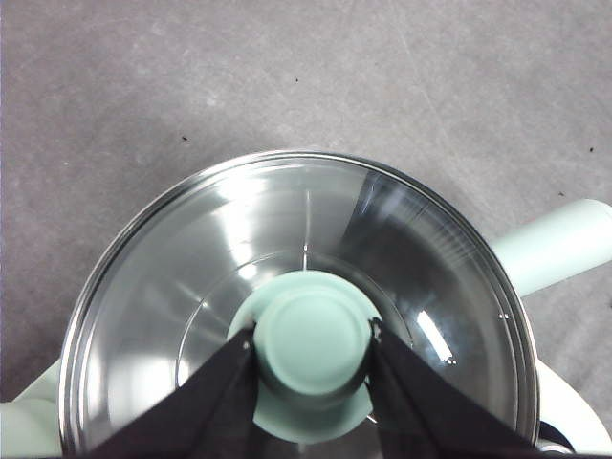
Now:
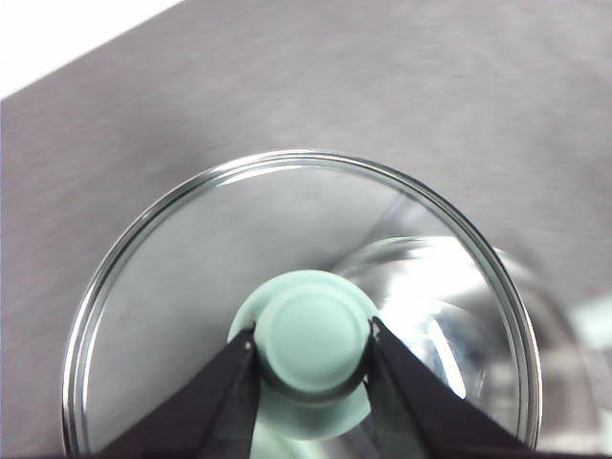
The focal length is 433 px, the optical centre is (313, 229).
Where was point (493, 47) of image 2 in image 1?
out of view
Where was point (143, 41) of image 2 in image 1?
out of view
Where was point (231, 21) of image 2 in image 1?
out of view
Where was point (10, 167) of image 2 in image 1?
out of view
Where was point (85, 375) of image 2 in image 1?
moved
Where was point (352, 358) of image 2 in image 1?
moved
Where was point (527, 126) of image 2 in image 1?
[446, 36]
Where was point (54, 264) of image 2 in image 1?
out of view
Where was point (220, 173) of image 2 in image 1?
moved
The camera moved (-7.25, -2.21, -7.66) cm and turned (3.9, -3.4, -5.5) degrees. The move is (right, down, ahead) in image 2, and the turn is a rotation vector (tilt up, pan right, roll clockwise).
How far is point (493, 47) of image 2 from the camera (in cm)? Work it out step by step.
In image 1: out of view, so can't triangulate
Depth: about 50.5 cm
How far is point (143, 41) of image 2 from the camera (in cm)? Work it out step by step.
In image 1: out of view, so can't triangulate
Depth: about 48.8 cm
